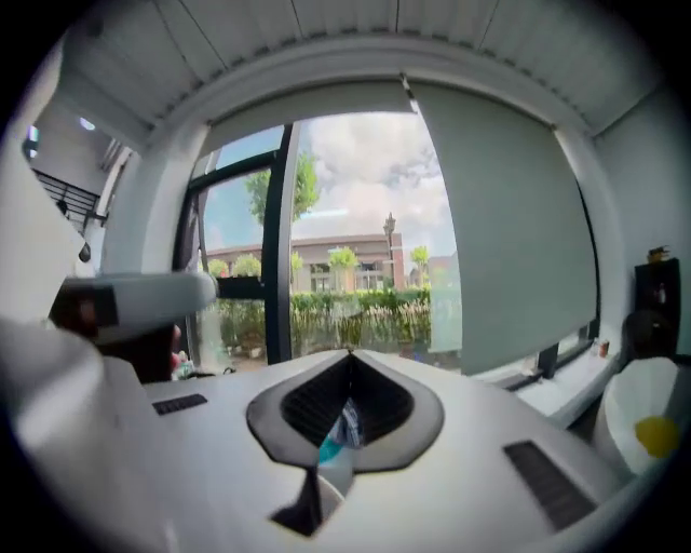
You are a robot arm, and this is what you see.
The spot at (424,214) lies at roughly 71.1 centimeters from the camera.
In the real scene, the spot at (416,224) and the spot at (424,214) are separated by 6.7 centimeters, point to point.
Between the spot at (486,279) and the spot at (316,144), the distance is 114.6 centimeters.
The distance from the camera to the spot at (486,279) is 60.2 centimeters.
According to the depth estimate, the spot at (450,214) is 65.2 centimeters from the camera.
